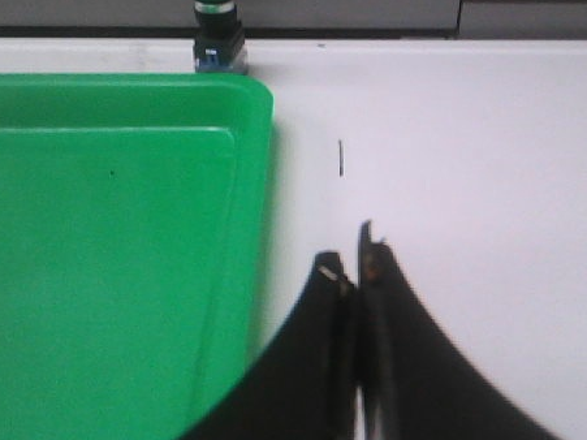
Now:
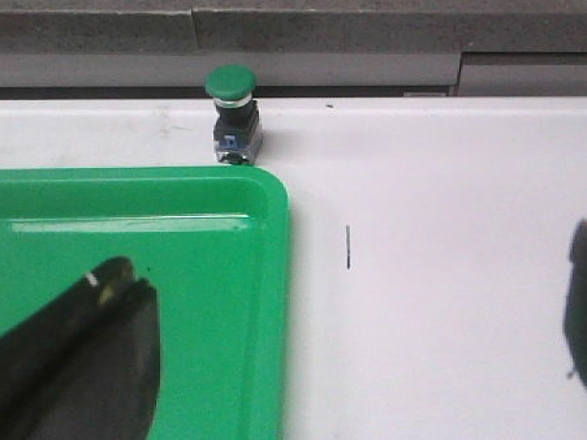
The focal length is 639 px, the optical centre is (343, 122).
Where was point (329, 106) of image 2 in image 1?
[321, 45]
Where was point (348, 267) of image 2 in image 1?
[340, 175]
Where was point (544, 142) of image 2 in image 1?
[554, 73]
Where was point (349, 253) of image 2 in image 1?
[342, 163]
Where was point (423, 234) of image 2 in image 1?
[425, 147]
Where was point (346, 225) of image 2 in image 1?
[339, 140]
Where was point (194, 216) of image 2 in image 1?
[168, 129]
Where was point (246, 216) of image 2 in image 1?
[226, 129]
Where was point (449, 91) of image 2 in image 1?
[449, 36]
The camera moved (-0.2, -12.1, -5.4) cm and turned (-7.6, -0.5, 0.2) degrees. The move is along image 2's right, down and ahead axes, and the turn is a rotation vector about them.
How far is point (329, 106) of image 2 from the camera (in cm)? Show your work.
Match in image 1: (321, 45)
Lens distortion: small
Without the rotation = (321, 45) rotated by (7.6, 0.5, -0.2) degrees = (326, -43)
Parallax in y = -43 - 106 = -149 px
Pixels from centre = -43 - 122 = -165 px
Depth = (focal length · move down - pixels from centre · move ahead) / parallax = (639 · (-12.1) - (-165) · (-5.4)) / (-149) = (-7731.9 - 891) / (-149) = -8622.9 / (-149) = 57.9 cm
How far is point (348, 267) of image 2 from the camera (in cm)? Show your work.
Match in image 1: (340, 175)
Lens distortion: small
Without the rotation = (340, 175) rotated by (7.6, 0.5, -0.2) degrees = (346, 90)
Parallax in y = 90 - 267 = -177 px
Pixels from centre = 90 - 122 = -32 px
Depth = (focal length · move down - pixels from centre · move ahead) / parallax = (639 · (-12.1) - (-32) · (-5.4)) / (-177) = (-7731.9 - 172.8) / (-177) = -7904.7 / (-177) = 44.7 cm
